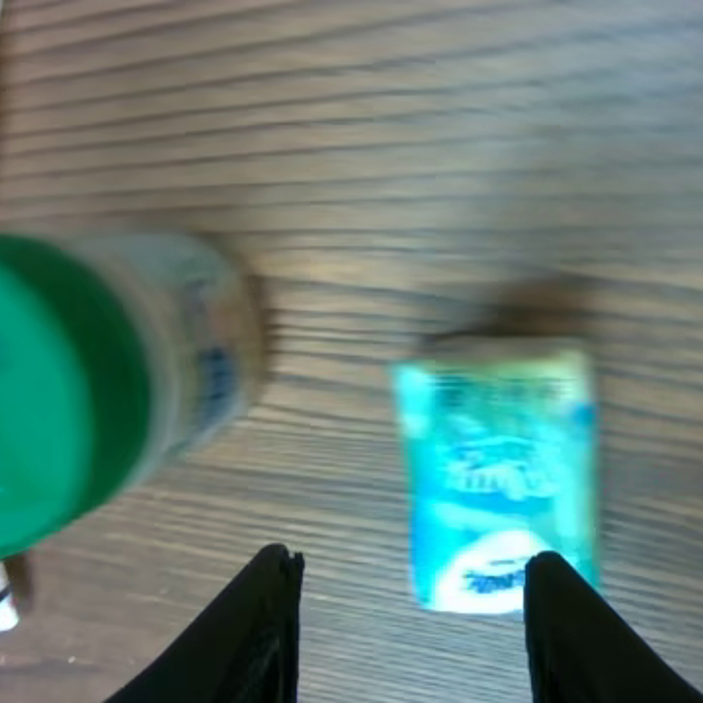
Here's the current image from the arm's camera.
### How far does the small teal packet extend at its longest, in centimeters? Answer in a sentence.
It's about 7.2 centimeters long.

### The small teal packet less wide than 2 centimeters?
no

